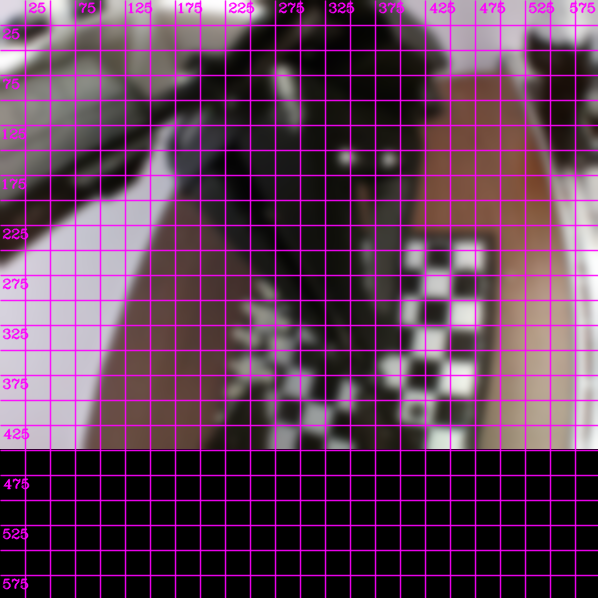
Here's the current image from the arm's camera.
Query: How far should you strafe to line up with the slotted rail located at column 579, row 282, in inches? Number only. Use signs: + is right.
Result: +11.1
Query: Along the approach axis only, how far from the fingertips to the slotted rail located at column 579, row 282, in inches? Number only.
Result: 5.5
